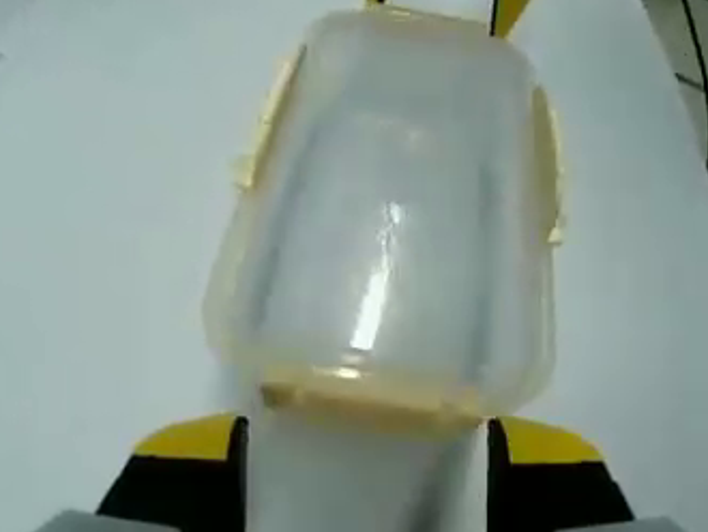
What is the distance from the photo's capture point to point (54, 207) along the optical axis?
219mm

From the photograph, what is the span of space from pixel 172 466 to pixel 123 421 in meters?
0.117

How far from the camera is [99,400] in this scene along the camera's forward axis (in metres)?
0.179

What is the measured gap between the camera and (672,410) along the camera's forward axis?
190 millimetres

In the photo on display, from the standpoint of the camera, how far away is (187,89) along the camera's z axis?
26.2 centimetres

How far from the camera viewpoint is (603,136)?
270 millimetres

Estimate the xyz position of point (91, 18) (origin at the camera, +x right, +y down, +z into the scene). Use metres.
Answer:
(-0.231, -0.205, 0.299)

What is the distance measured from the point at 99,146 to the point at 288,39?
0.490ft

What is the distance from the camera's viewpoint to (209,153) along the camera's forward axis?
0.241 meters

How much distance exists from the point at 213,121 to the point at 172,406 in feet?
0.536

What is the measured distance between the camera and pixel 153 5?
1.006ft

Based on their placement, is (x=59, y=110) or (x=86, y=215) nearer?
(x=86, y=215)

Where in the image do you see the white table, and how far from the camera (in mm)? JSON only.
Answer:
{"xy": [11, 215], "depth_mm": 214}

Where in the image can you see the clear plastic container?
[387,215]

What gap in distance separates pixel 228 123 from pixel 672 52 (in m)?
2.610

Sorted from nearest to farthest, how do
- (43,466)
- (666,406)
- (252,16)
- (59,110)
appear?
(43,466) → (666,406) → (59,110) → (252,16)

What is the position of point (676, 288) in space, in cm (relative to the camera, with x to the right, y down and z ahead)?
(19.2, 2.0, 22.2)

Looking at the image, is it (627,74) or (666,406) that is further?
(627,74)

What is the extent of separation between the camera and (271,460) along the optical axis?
175mm
